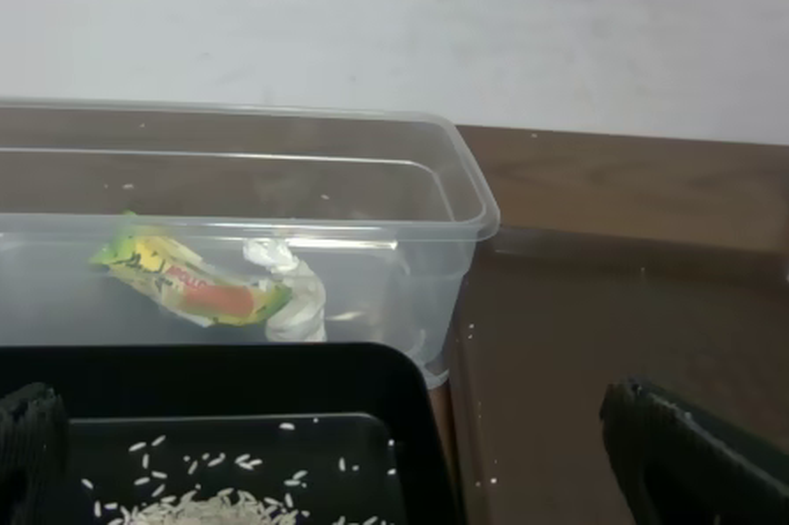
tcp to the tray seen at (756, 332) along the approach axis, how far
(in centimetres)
22.1 cm
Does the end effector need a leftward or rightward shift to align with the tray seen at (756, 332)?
right
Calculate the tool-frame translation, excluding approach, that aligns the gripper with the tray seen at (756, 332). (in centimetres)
right 27.2 cm; down 15.8 cm
